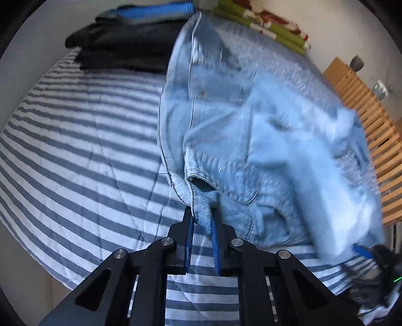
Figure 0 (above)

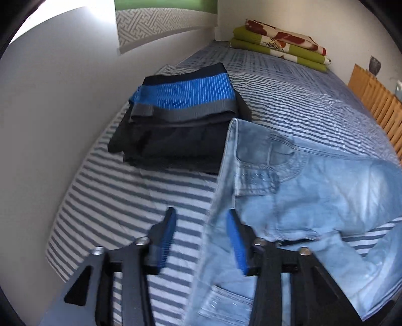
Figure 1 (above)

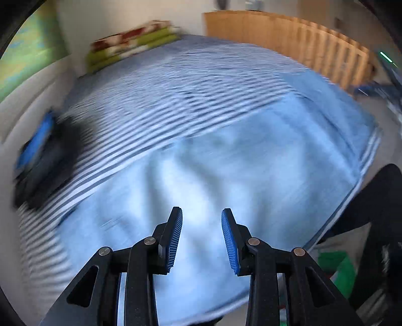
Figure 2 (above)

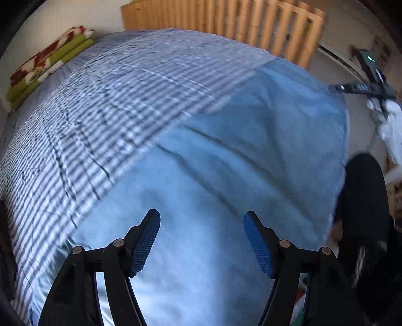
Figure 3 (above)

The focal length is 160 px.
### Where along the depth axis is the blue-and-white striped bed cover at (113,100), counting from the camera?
That's 0.282 m.

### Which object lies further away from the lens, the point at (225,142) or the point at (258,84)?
The point at (258,84), I'd say.

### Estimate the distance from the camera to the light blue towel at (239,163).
Close to 0.190 m.

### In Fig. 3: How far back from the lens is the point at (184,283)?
0.133 m, roughly.

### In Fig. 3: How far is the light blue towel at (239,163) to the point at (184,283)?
That's roughly 0.155 m.

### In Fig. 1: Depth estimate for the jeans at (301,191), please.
That's 0.280 m.

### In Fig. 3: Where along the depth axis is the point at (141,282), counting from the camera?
I'd say 0.131 m.

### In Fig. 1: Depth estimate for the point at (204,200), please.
That's 0.298 m.

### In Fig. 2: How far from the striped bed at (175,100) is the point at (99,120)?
Somewhere around 0.280 m.

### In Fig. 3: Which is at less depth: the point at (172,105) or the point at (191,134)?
The point at (191,134) is nearer.

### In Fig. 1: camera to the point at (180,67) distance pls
0.742 m or so.

